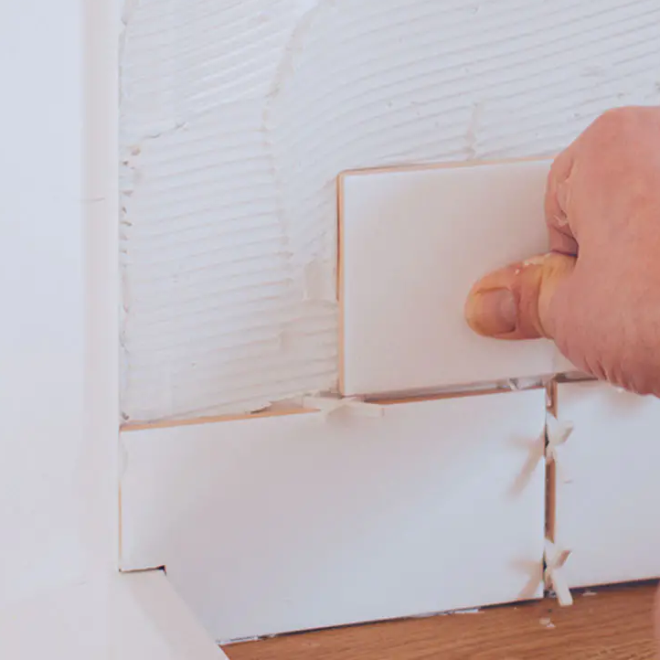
Tell me the distance from the camera to the white plastic spacer located at (343, 406). -> 30 inches
